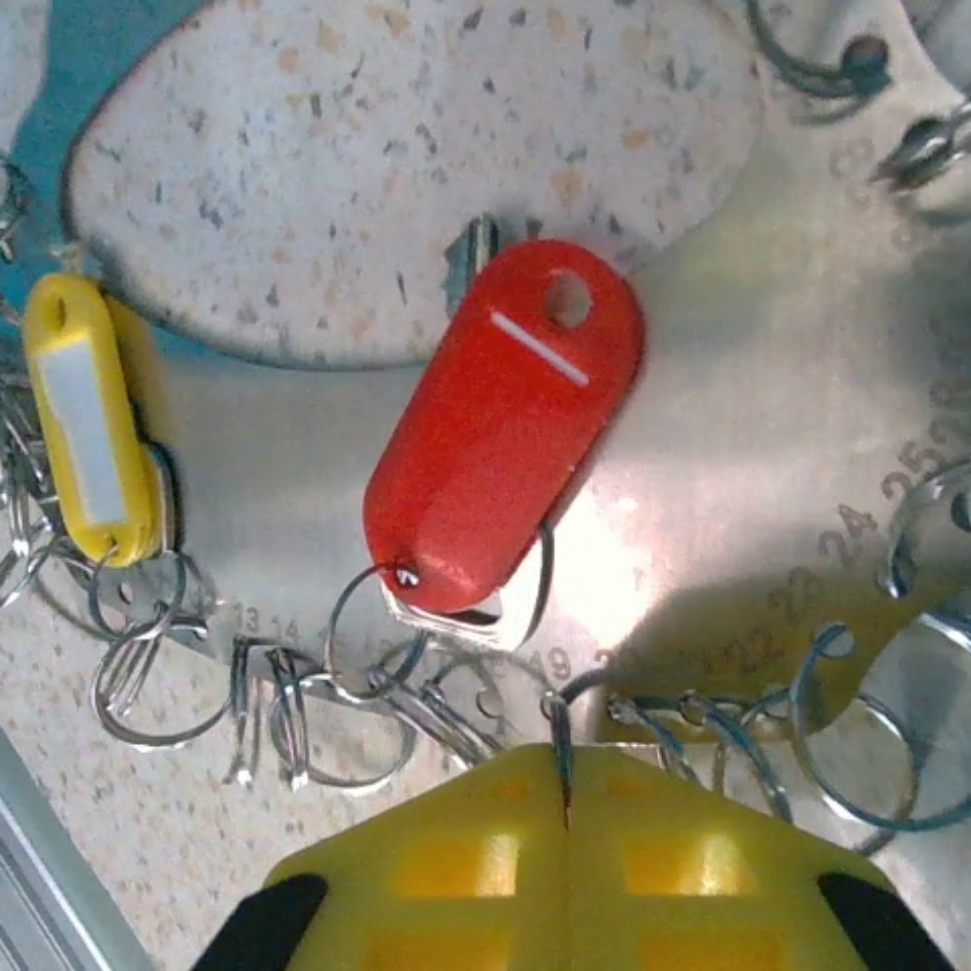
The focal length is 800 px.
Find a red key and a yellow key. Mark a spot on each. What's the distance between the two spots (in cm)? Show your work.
Red key: at (504, 425), depth ≈ 9.3 cm
Yellow key: at (90, 415), depth ≈ 12.9 cm
Difference across the image ≈ 7.1 cm
Depth difference = 12.9 − 9.3 = 3.6 cm
Total distance = √(difference across the image² + depth difference²) = √(7.1² + 3.6²) = 8.0 cm
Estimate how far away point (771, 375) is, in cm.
8.6
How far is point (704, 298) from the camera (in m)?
0.087
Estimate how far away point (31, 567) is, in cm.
16.3
